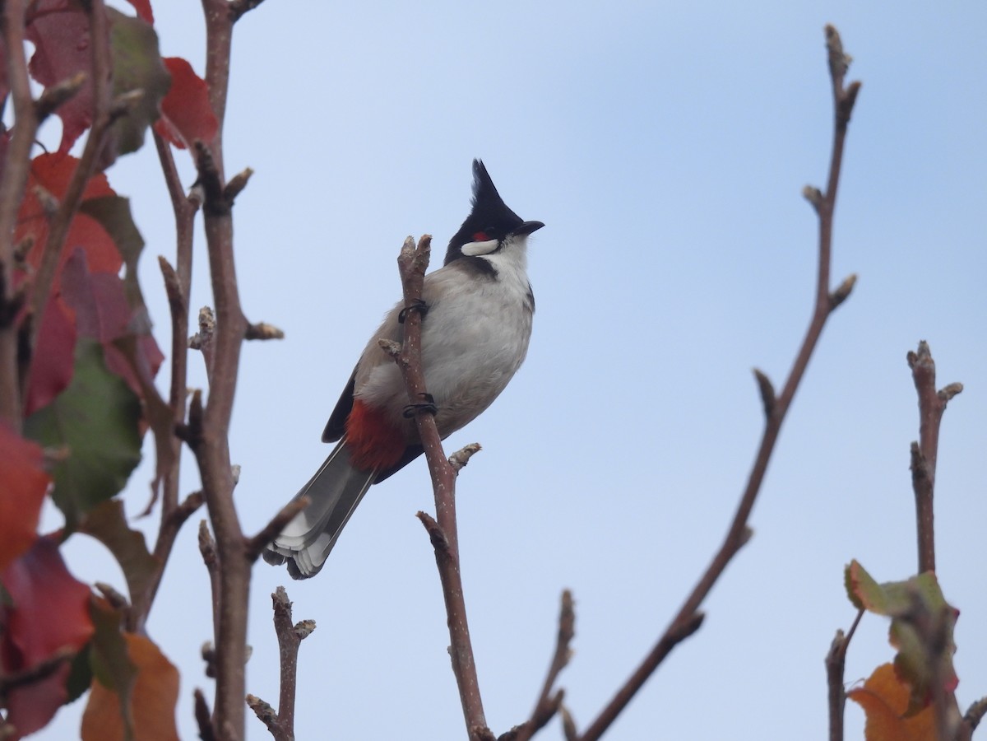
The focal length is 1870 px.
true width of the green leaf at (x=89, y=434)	45 millimetres
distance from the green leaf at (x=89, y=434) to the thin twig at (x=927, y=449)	369 millimetres
